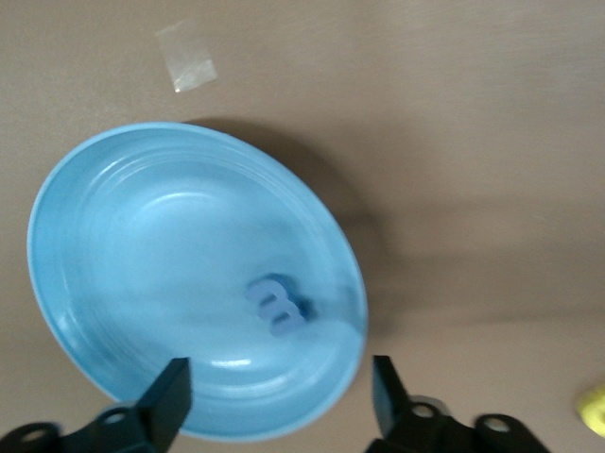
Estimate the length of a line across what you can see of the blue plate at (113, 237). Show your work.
True size ~ 19.2 cm
Opposite edges: (35, 201), (360, 358)
Size in pixels = sqrt((360 - 35)**2 + (358 - 201)**2) = 361 px
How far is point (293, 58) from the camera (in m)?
0.17
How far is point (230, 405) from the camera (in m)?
0.24
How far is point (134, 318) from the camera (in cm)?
23.9
